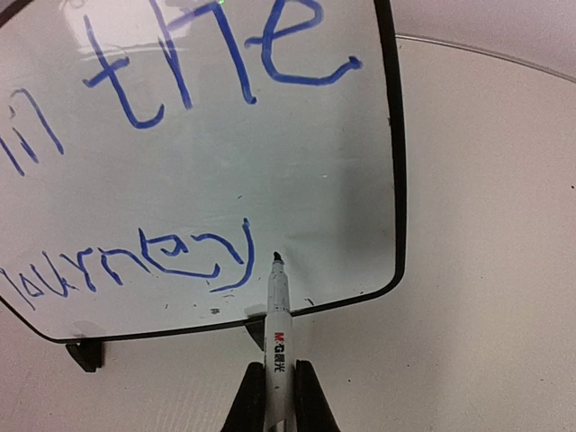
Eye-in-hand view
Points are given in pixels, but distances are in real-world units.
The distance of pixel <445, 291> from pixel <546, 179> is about 16 centimetres.
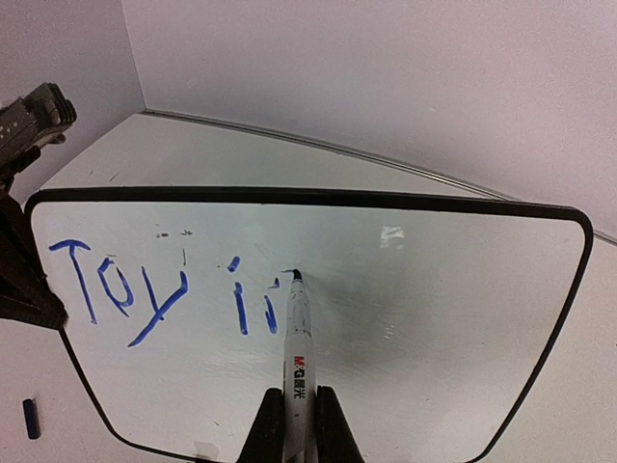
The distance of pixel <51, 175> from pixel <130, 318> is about 56 centimetres.
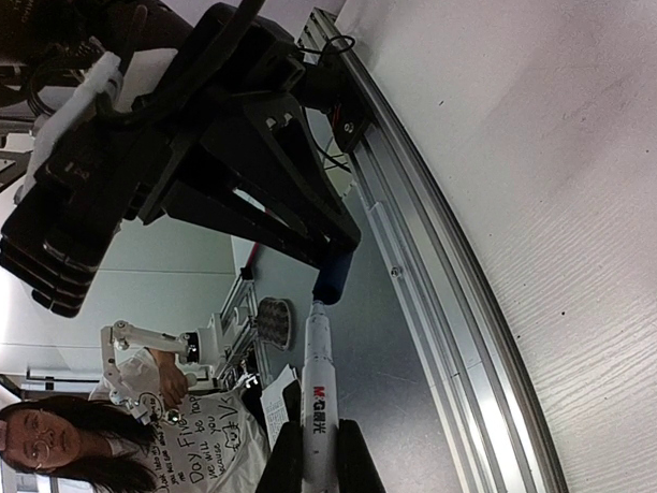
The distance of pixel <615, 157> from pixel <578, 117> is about 4 centimetres.
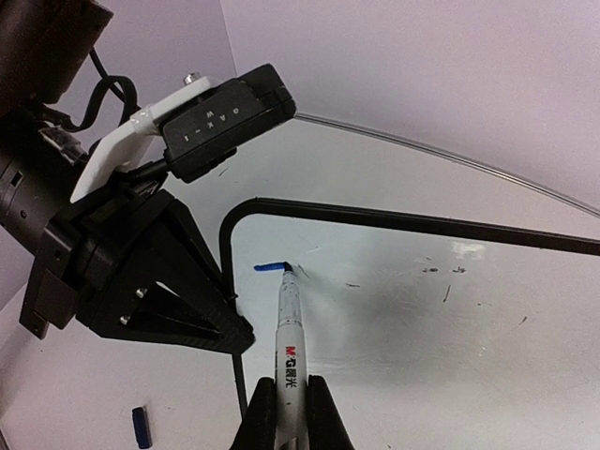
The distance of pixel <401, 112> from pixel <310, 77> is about 19 centimetres.
